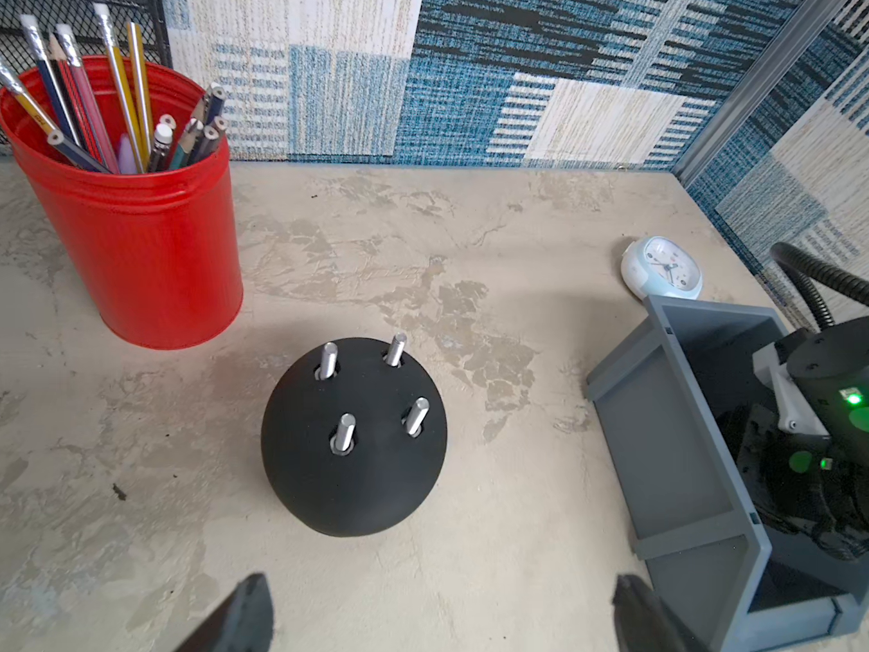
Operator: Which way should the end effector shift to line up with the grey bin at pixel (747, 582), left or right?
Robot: Right.
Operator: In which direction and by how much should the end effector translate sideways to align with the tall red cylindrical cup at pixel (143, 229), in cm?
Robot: Left: 17.4 cm.
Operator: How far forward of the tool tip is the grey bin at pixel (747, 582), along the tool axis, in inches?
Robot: Around 4.8 in.
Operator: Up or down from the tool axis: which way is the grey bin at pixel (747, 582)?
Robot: Down.
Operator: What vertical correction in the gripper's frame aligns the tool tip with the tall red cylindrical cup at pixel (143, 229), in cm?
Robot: Up: 3.6 cm.
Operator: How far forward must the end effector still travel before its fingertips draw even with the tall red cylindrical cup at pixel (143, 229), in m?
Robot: Around 0.190 m.
